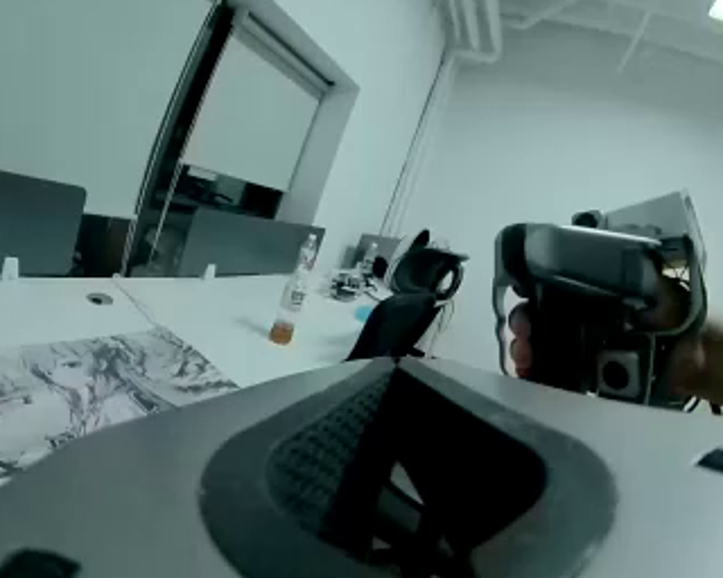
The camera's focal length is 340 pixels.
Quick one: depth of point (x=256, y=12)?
1014 mm
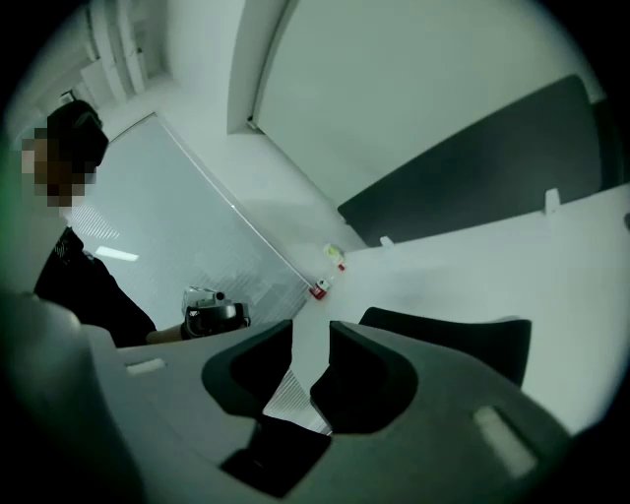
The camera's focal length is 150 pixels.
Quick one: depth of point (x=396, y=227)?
469 mm
